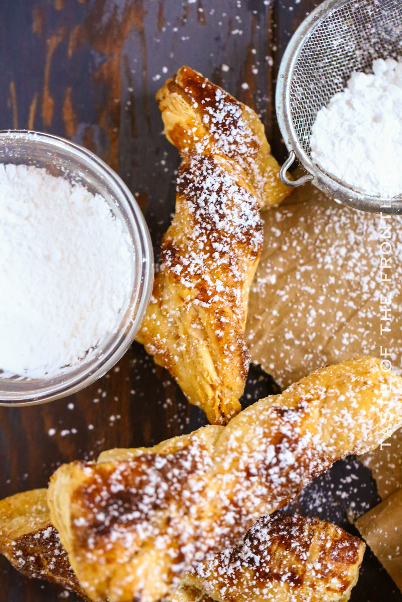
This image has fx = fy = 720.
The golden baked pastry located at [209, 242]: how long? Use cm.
around 12.5 centimetres

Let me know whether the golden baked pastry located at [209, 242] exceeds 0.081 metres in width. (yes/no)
no

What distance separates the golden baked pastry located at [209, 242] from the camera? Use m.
Looks like 0.263 metres.

